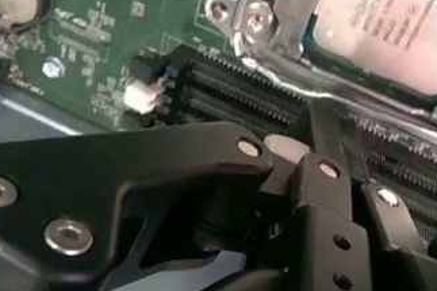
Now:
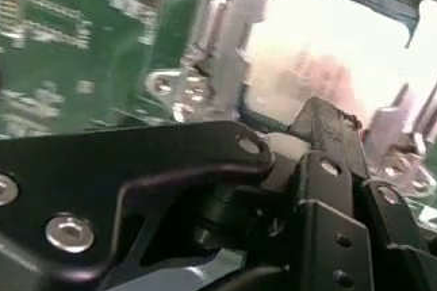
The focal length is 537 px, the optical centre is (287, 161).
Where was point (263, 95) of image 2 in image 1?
[333, 28]
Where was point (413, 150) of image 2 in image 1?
out of view
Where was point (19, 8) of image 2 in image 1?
out of view
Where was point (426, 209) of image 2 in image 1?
out of view
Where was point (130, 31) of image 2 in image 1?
out of view
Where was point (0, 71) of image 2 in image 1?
out of view
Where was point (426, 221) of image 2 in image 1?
out of view
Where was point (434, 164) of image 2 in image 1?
out of view
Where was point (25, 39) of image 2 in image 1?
out of view
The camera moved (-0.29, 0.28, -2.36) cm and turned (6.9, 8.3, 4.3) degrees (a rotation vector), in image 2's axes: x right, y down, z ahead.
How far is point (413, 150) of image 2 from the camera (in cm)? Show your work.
In image 1: out of view, so can't triangulate
Depth by eye ≈ 17.5 cm
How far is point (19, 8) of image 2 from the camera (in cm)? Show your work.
In image 1: out of view, so can't triangulate
Depth by eye ≈ 17.5 cm
